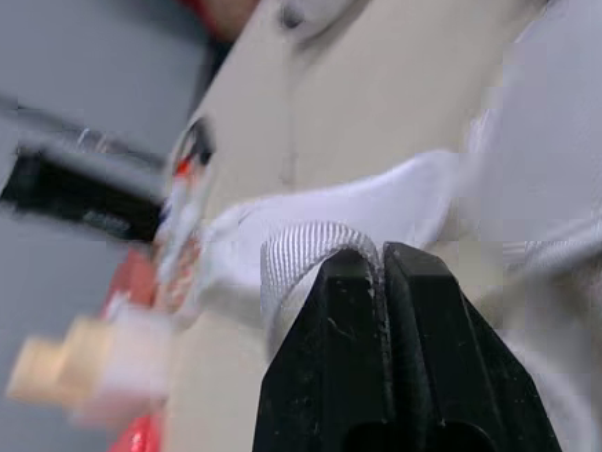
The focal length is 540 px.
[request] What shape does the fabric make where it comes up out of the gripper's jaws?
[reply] It bends over into a rounded arch, like an upside-down U.
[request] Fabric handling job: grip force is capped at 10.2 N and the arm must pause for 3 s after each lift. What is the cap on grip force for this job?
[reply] Grip force is capped at 10.2 N.
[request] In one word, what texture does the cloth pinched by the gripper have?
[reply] Ribbed
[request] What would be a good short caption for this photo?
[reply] A black gripper holds a piece of white fabric above a pale, cluttered table.
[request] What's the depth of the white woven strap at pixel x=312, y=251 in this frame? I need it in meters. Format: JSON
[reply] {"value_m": 0.098}
